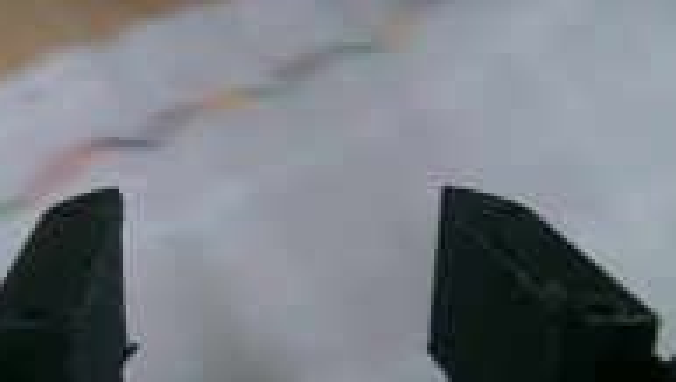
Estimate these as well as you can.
Are the camera and the spot at pixel column 36, row 106 separated by more than 40 cm?
Answer: No.
Are the camera and the spot at pixel column 345, row 89 separated by more than 30 cm?
Answer: No.
Are the camera and the spot at pixel column 513, row 366 separated by more than 6 cm?
Answer: Yes.
